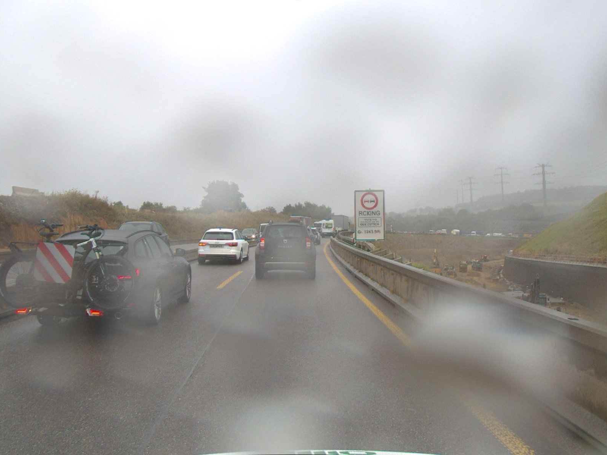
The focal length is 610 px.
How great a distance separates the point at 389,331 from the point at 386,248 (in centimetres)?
325

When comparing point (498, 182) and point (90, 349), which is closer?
point (90, 349)

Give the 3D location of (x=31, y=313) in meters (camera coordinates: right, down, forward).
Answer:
(-3.39, 1.02, 7.61)

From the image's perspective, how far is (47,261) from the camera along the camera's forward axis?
25.2 feet

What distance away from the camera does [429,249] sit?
2506 cm

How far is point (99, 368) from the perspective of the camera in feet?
25.3

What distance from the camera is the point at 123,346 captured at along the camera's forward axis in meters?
7.87

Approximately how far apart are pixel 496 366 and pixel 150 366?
4205 millimetres

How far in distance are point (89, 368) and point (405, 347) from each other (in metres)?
18.5

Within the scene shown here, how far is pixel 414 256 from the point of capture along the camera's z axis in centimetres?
2500

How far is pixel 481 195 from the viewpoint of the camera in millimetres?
24525

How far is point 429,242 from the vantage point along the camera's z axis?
25088 millimetres

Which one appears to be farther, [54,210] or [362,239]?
[54,210]

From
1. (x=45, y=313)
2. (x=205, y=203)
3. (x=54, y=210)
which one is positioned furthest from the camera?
(x=54, y=210)

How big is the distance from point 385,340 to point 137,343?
18089 millimetres

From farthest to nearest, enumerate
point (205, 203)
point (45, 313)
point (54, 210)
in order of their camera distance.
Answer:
point (54, 210) > point (205, 203) > point (45, 313)

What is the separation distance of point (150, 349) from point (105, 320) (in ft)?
2.23

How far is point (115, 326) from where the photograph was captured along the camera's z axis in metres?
7.94

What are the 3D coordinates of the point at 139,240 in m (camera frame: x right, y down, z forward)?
(-2.20, 0.17, 8.15)

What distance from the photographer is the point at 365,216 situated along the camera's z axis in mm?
25381

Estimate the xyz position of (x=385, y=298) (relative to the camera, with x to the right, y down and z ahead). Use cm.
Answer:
(336, 275, 2508)

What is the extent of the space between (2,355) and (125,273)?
1704 mm

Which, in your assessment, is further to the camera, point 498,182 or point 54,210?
point 54,210
